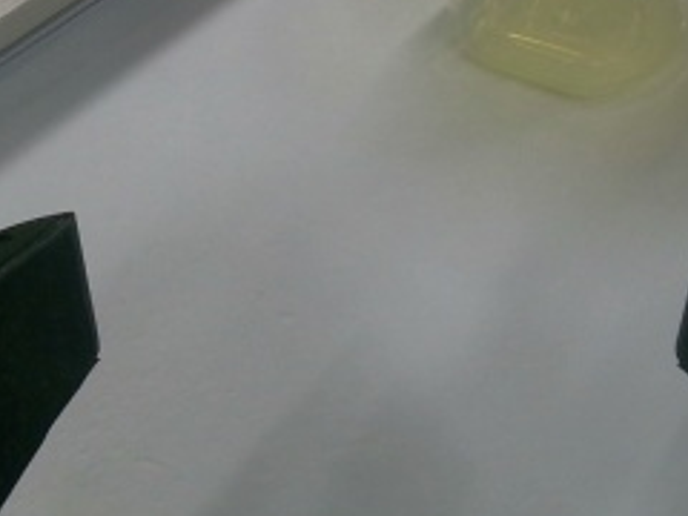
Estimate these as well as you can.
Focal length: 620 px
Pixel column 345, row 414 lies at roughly 13.9cm from the camera.
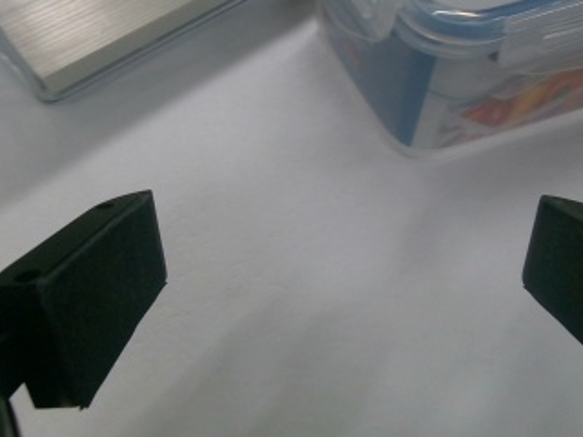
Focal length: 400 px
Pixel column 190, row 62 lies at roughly 20.6cm from the camera.
